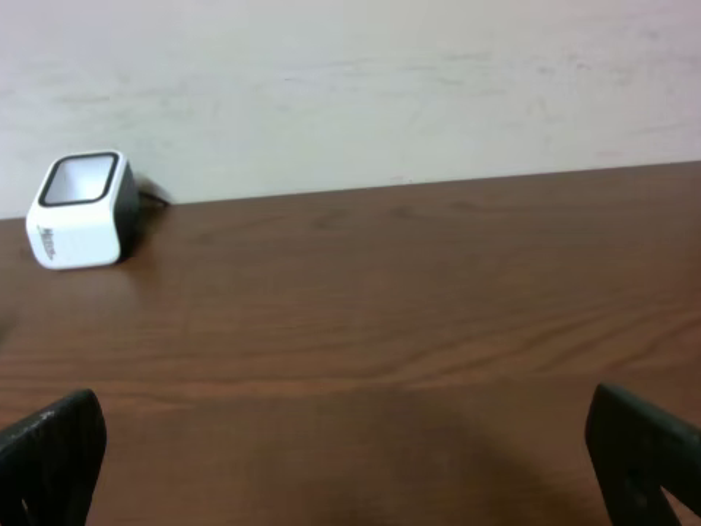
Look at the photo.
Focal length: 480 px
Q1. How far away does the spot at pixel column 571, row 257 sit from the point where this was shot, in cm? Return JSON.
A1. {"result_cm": 42.9}

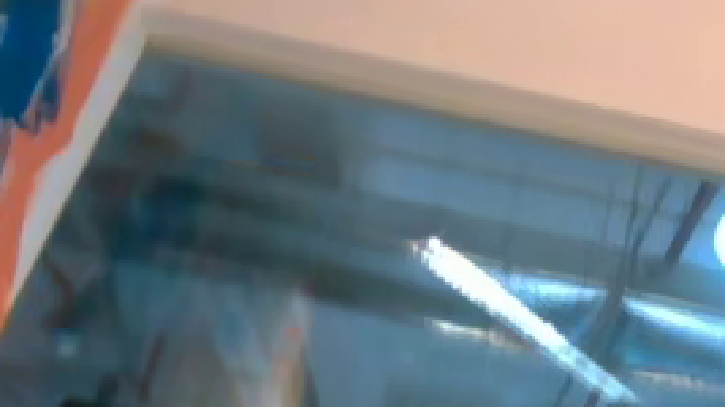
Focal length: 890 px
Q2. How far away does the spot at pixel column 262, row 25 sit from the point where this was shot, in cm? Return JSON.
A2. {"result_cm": 119.5}

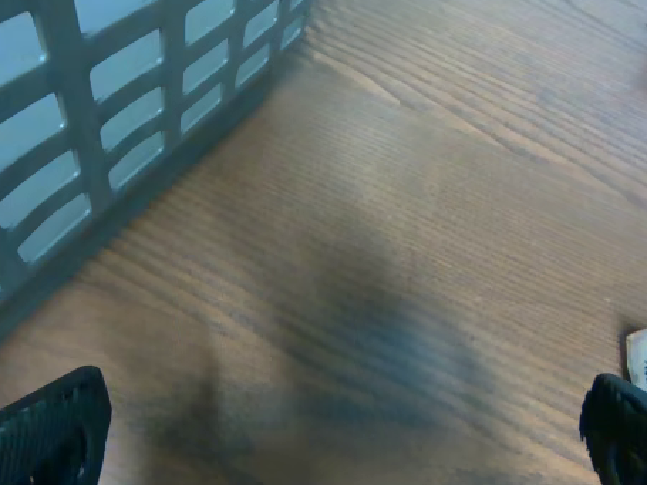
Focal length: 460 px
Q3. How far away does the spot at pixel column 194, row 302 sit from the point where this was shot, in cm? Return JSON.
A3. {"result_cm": 20.0}

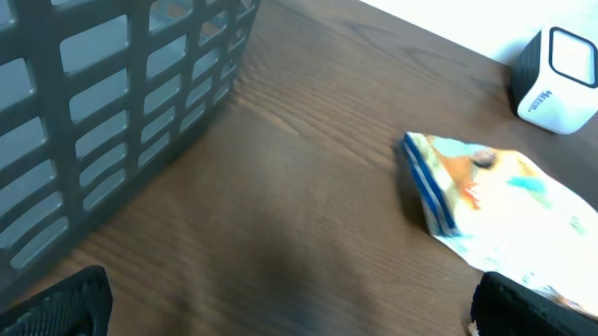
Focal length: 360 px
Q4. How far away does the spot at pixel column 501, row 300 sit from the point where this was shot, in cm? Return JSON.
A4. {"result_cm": 8.1}

